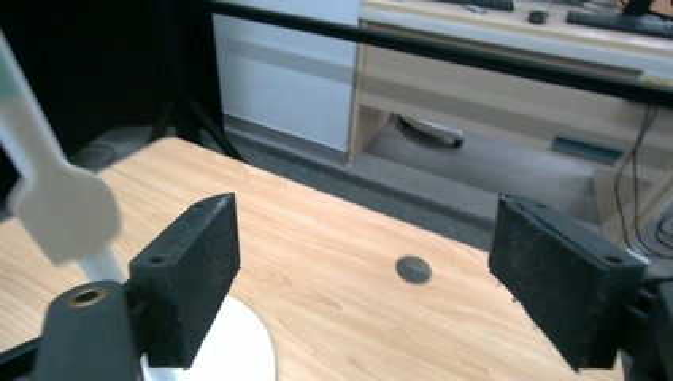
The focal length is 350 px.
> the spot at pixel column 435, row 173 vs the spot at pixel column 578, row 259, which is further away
That's the spot at pixel column 435, row 173.
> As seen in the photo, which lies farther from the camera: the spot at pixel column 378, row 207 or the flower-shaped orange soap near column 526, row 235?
There isn't a flower-shaped orange soap in this view.
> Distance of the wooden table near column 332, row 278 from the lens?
About 45.4 centimeters from the camera.
